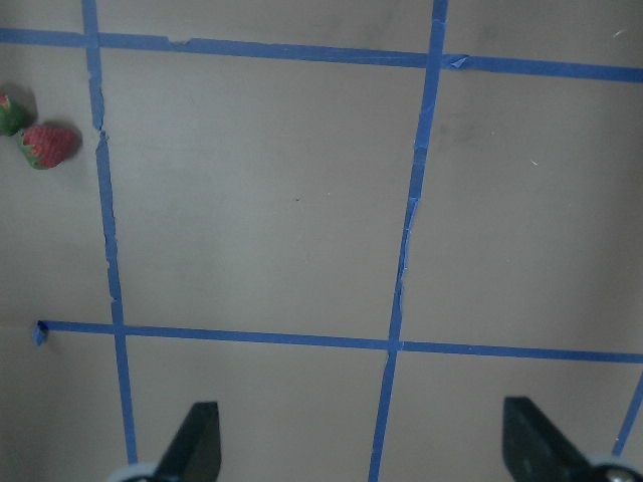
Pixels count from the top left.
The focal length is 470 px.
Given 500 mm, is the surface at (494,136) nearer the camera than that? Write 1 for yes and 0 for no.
1
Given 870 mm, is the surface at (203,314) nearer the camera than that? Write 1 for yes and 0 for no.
1
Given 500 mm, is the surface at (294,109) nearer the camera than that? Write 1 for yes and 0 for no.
1
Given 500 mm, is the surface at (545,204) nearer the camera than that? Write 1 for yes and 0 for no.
1
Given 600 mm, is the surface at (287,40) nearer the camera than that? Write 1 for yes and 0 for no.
1
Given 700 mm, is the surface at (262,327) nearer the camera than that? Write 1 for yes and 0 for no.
1
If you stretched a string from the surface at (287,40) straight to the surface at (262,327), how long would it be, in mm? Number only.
235
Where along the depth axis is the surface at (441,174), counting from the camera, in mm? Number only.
363
